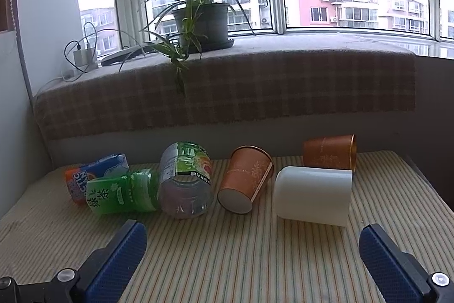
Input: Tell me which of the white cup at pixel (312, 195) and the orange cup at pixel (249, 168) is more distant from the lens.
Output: the orange cup
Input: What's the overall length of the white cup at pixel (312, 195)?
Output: approx. 97 millimeters
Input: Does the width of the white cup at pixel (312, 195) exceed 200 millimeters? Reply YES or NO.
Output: NO
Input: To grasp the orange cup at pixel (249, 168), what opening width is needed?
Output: approx. 57 millimeters
